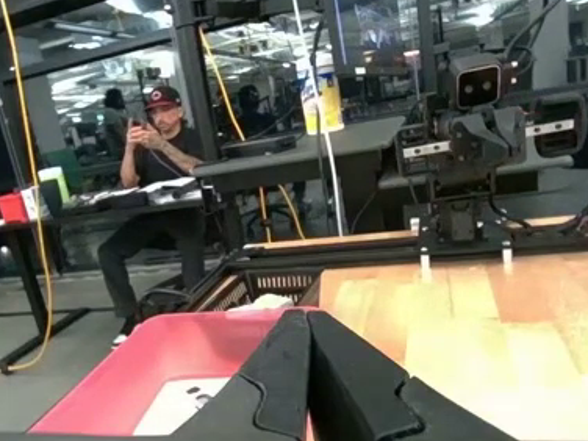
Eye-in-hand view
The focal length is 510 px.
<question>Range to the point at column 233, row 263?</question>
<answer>The image puts the point at column 233, row 263 at a depth of 0.84 m.</answer>
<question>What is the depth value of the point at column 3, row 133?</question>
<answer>The camera depth at the point at column 3, row 133 is 3.45 m.</answer>
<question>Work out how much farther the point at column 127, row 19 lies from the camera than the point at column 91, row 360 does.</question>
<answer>From the viewpoint, the point at column 127, row 19 is farther than the point at column 91, row 360 by approximately 0.97 m.</answer>
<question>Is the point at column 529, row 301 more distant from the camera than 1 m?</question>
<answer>No</answer>
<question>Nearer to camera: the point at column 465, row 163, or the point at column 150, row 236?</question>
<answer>In the comparison between the point at column 465, row 163 and the point at column 150, row 236, the closer to the camera is the point at column 465, row 163.</answer>
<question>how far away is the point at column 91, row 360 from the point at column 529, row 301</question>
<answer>The point at column 91, row 360 lies at a distance from the point at column 529, row 301 of about 2.28 m.</answer>
